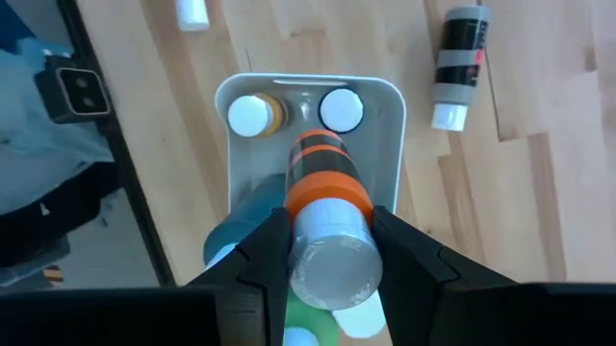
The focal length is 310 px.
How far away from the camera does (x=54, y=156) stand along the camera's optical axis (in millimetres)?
338

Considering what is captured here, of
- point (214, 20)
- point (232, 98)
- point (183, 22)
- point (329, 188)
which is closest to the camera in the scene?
point (329, 188)

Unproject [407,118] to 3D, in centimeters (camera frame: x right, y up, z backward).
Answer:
(9.5, 4.9, -29.5)

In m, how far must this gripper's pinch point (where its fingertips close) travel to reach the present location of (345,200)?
0.013

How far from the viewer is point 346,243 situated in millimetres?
82

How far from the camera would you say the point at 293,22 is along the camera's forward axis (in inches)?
11.39

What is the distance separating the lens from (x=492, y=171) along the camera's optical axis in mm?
296

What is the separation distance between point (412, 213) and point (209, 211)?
21.0cm

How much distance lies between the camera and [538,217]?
0.299 m

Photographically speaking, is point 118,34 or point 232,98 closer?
point 232,98

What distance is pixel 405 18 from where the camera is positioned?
0.914 ft

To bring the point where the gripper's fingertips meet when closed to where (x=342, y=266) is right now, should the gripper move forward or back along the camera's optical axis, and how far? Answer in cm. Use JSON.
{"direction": "back", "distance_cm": 2.5}

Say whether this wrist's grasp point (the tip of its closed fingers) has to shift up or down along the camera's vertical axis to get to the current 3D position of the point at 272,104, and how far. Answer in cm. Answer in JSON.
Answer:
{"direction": "up", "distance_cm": 6.6}

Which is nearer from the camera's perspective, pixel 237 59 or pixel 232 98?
pixel 232 98

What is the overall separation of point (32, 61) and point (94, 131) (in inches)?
3.04

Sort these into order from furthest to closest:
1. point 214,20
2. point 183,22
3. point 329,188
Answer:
point 214,20
point 183,22
point 329,188

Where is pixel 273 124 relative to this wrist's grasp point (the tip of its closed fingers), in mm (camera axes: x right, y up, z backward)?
(-34, 52, -118)

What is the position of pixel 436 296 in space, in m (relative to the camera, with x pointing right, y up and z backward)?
(0.026, -0.025, -0.061)

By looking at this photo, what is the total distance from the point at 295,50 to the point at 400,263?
25.8 cm

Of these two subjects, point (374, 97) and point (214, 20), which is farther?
point (214, 20)

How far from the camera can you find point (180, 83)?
0.311m

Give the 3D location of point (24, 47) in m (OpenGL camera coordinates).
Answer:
(-0.270, 0.118, -0.297)

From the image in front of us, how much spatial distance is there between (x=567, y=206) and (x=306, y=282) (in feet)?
1.064

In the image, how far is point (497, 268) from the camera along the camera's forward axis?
31.3 centimetres

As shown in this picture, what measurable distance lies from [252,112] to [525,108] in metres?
0.246

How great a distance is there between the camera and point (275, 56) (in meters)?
0.297

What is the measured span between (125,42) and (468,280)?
0.359m
